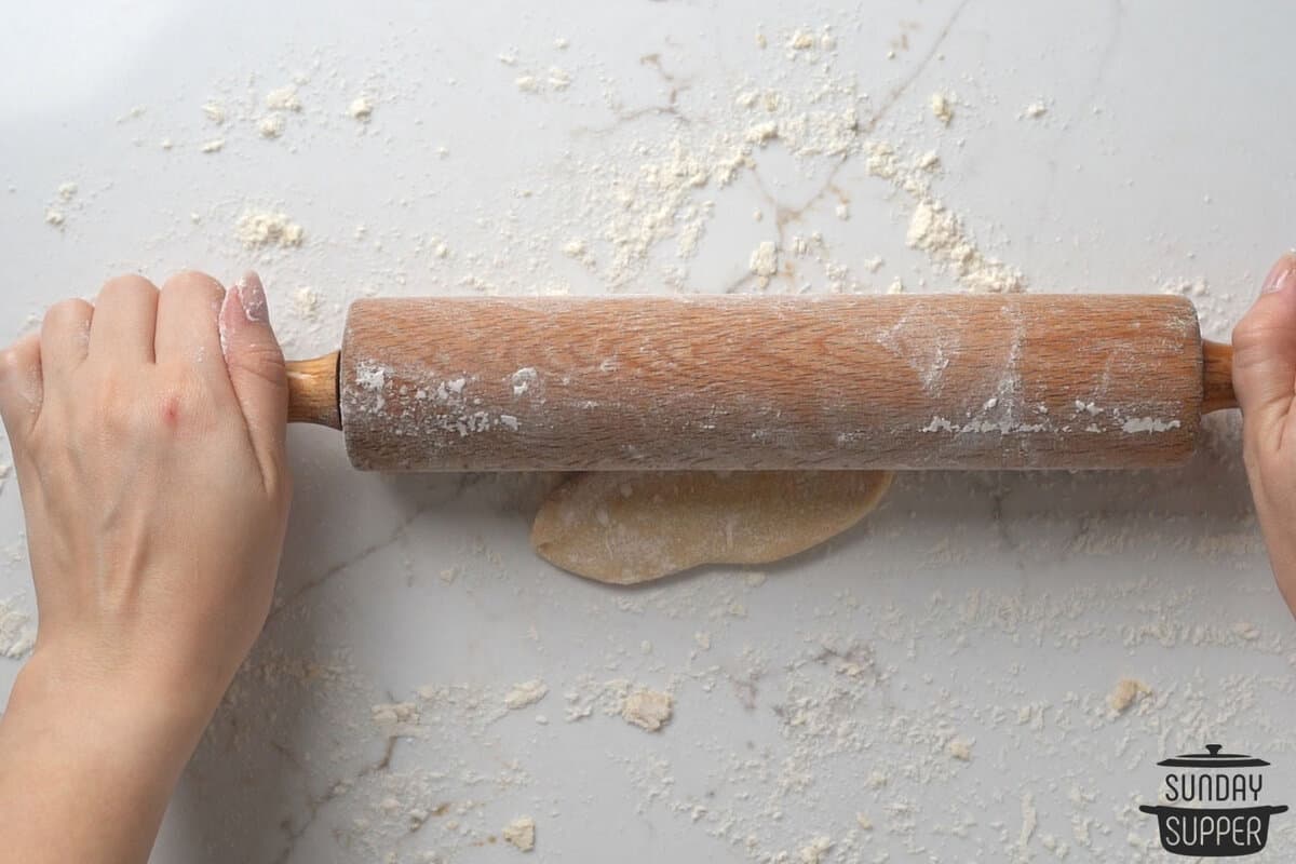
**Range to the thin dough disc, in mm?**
Approx. 595 mm.

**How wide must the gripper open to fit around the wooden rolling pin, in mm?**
Approx. 53 mm.

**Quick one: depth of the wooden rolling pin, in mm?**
Approx. 548 mm.

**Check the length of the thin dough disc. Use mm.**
Approx. 125 mm.

